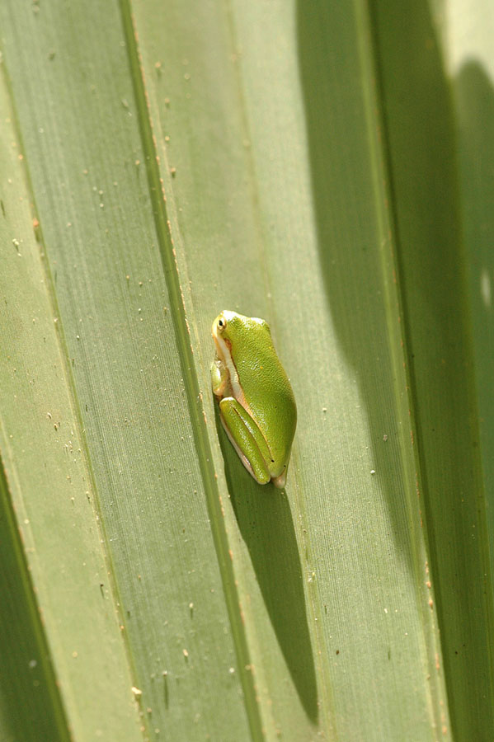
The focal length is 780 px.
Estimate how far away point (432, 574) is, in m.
0.15
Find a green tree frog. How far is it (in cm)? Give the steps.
Position in the image: (254, 396)
Edge pixels: (232, 312), (277, 486)
Span in pixels = sqrt((277 - 232)^2 + (486 - 312)^2) = 180 px
Actual span: about 3.7 cm
Distance = focal length * actual span / span in pixels = 780 * 3.7 / 180 = 16.0 cm
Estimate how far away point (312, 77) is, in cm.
17.0
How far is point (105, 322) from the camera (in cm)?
14.8
